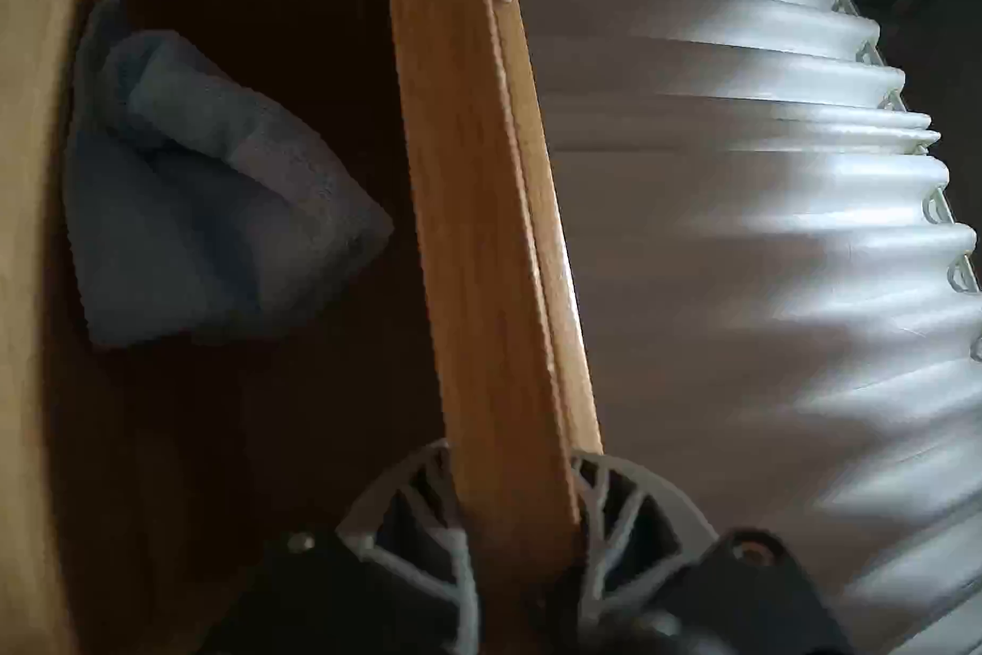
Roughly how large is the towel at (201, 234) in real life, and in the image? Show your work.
True size ~ 13.6 cm
Edge pixels: (67, 141), (314, 313)
Size in the image = sqrt((314 - 67)**2 + (313 - 141)**2) = 301 px
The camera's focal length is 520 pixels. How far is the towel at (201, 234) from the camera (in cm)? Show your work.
Distance = focal length * true size / size in the image = 520 * 13.6 / 301 = 23.5 cm
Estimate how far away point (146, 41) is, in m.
0.22
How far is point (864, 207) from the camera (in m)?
1.49
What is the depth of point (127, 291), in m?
0.20
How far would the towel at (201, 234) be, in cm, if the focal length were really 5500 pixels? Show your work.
Distance = focal length * true size / size in the image = 5500 * 13.6 / 301 = 248.5 cm
